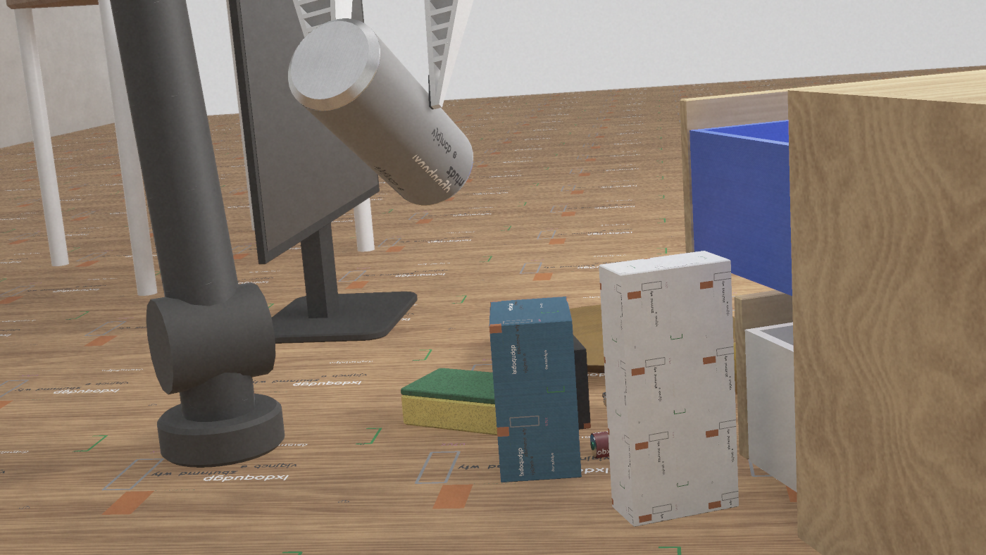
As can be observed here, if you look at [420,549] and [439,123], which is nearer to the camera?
[439,123]

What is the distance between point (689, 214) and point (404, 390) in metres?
0.317

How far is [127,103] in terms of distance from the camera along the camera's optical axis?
1770 mm

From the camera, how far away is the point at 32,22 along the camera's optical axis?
2.048 meters

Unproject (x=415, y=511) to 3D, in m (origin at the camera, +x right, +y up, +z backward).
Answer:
(-0.059, -0.179, -0.949)

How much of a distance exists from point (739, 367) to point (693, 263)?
0.124 metres

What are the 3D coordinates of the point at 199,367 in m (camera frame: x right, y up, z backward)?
(-0.252, -0.077, -1.068)

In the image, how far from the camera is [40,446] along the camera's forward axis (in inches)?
46.10

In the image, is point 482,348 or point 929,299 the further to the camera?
point 482,348

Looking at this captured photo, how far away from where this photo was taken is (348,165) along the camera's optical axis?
1.643m

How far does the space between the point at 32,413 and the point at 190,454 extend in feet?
0.962

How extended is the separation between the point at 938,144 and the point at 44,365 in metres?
1.127

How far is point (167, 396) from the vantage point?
1301mm

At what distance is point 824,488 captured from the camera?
813mm

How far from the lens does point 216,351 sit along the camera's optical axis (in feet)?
3.512

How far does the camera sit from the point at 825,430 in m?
0.802

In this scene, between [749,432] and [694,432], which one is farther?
[749,432]
